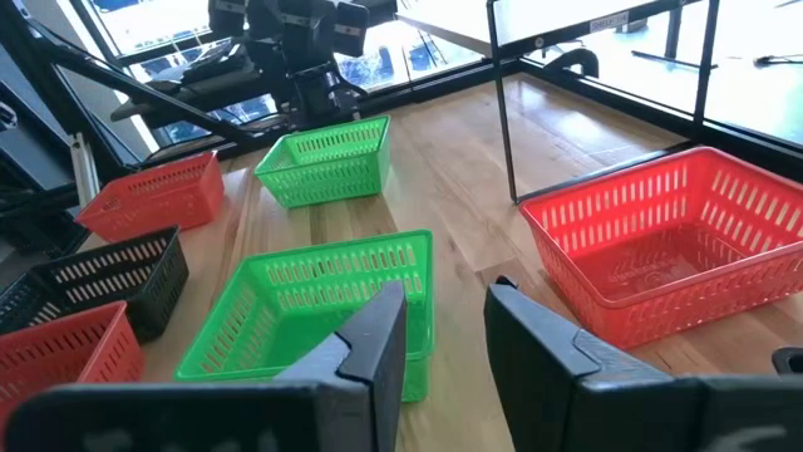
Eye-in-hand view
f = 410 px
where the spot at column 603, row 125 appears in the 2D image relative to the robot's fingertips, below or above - Above
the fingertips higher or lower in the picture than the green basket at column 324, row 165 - Lower
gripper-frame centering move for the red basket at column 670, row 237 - 7.5 inches right, 2.4 inches down
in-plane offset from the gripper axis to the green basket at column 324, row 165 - 4.2 inches left, 1.6 inches down
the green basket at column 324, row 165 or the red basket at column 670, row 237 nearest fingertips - The red basket
